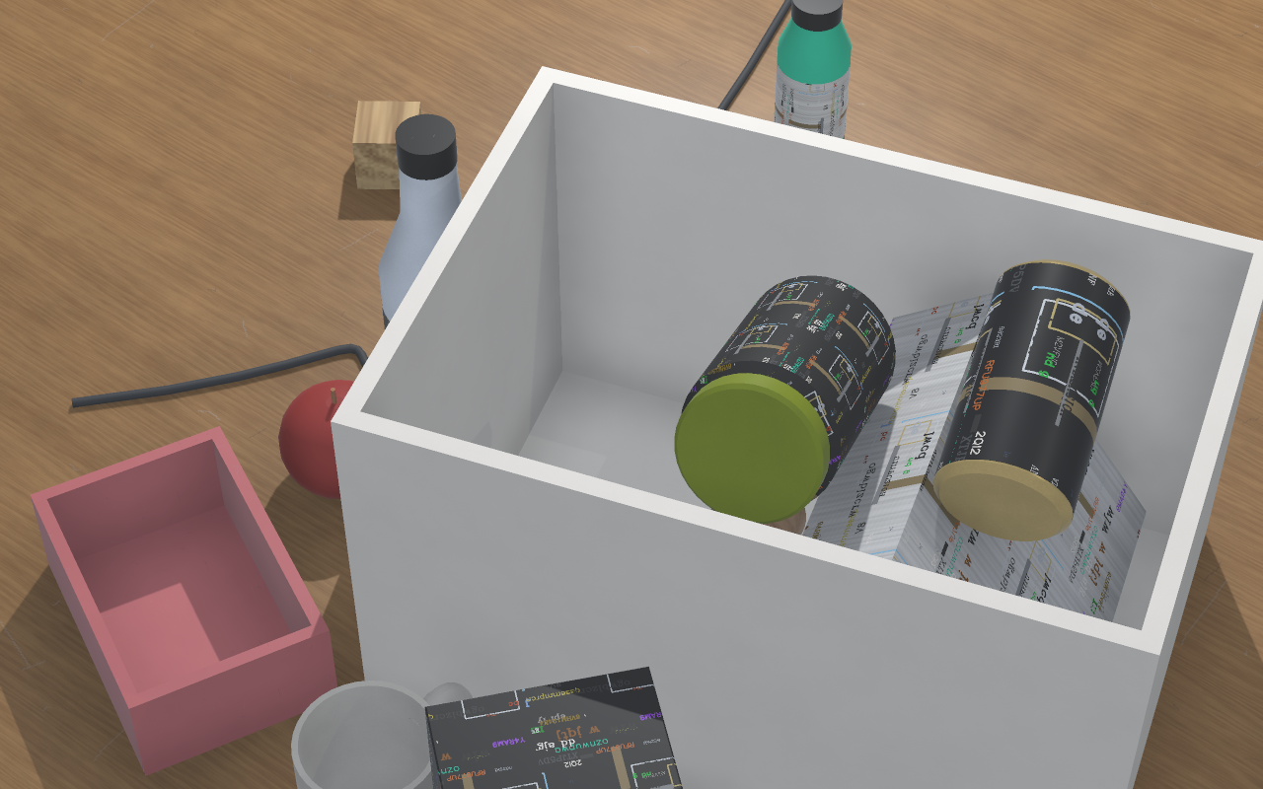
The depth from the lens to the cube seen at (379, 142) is 1.58 m.
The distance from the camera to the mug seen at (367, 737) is 1.25 m.
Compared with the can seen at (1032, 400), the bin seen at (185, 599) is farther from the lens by 0.19 m.
